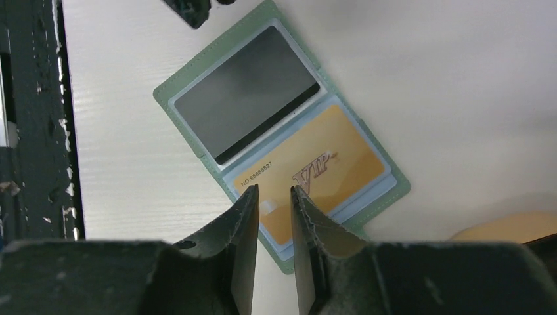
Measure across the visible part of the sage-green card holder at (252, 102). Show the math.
Actual size ≈ 10.3 cm
Edges: (222, 187), (342, 97)
Size in pixels = sqrt((342 - 222)^2 + (187 - 97)^2) = 150 px
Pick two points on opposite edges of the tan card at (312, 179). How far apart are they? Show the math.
Actual size ≈ 5.5 cm
Edges: (283, 142), (334, 208)
Size in pixels = sqrt((334 - 283)^2 + (208 - 142)^2) = 83 px
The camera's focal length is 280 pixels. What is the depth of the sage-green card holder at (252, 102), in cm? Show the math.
Distance = focal length * actual size / size in pixels = 280 * 10.3 / 150 = 19.2 cm
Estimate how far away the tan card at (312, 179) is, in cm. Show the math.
Distance = focal length * actual size / size in pixels = 280 * 5.5 / 83 = 18.6 cm
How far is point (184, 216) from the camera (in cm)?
20.1
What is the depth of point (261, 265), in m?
0.20
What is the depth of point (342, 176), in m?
0.18
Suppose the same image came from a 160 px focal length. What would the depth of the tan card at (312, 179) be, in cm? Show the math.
Distance = focal length * actual size / size in pixels = 160 * 5.5 / 83 = 10.6 cm
